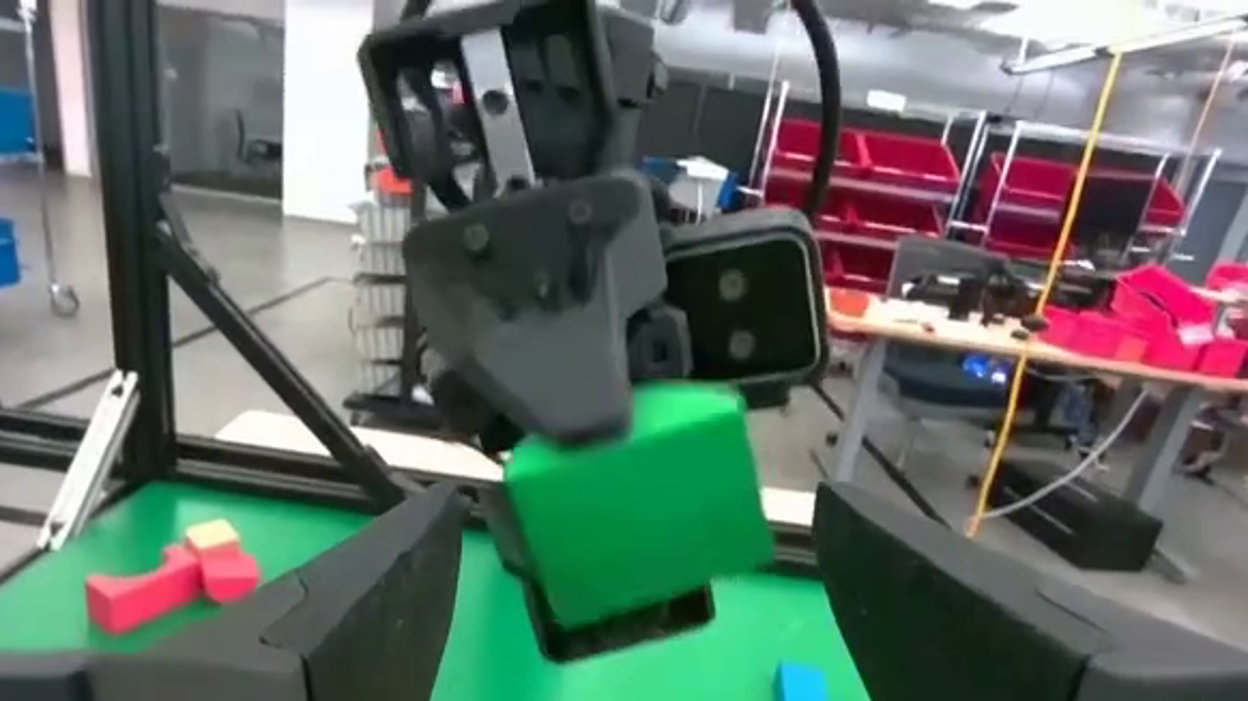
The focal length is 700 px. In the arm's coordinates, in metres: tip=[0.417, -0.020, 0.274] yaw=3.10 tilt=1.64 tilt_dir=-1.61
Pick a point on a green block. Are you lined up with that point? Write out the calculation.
Green block: at (639, 506)
Spot straight below the gripper: (635, 509)
Error right in the image ~ 0.000 m
Error up in the image ~ -0.001 m
Image right, in the arm's axes = (cos(yaw), sin(yaw)) = (cos(3.10), sin(3.10)) = (-0.999, 0.042)
Image up, in the arm's axes = (-sin(yaw), cos(yaw)) = (-0.042, -0.999)
Move = error right * image right + error up * image up = 0.000 * (-0.999, 0.042) + (-0.001) * (-0.042, -0.999) = (0.000, 0.001) m
Goal = tip + move = (0.417, -0.020) + (0.000, 0.001) = (0.417, -0.019) m
Length of the move = sqrt(0.000**2 + 0.001**2) = 0.001 m
Lined up (within 0.02 m)? 0.001 < 0.02, so yes
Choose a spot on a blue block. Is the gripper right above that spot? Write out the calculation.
Blue block: at (802, 687)
Spot straight below the gripper: (635, 509)
Error right in the image ~ 0.181 m
Error up in the image ~ 0.286 m, ignoring height (the point only appears below the landing spot because of the viewpoint)
Image right, in the arm's axes = (cos(yaw), sin(yaw)) = (cos(3.10), sin(3.10)) = (-0.999, 0.042)
Image up, in the arm's axes = (-sin(yaw), cos(yaw)) = (-0.042, -0.999)
Move = error right * image right + error up * image up = 0.181 * (-0.999, 0.042) + 0.286 * (-0.042, -0.999) = (-0.193, -0.278) m
Goal = tip + move = (0.417, -0.020) + (-0.193, -0.278) = (0.224, -0.298) m
Length of the move = sqrt((-0.193)**2 + (-0.278)**2) = 0.338 m
Lined up (within 0.02 m)? 0.338 >= 0.02, so no
